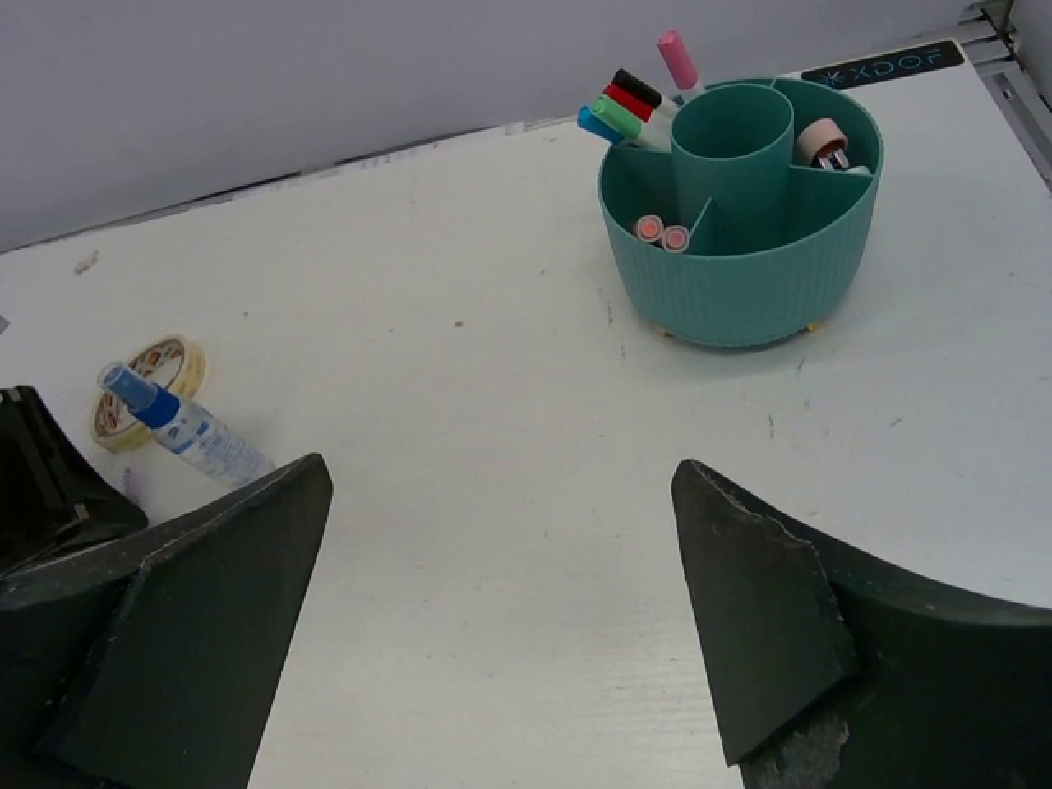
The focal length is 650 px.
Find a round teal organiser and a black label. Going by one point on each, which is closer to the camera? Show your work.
Round teal organiser: at (779, 226), depth ≈ 35.4 cm
Black label: at (926, 58), depth ≈ 49.1 cm
Compare the depths: 35.4 < 49.1
Answer: round teal organiser
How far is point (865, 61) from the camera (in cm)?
50.8
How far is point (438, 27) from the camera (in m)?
0.551
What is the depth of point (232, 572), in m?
0.102
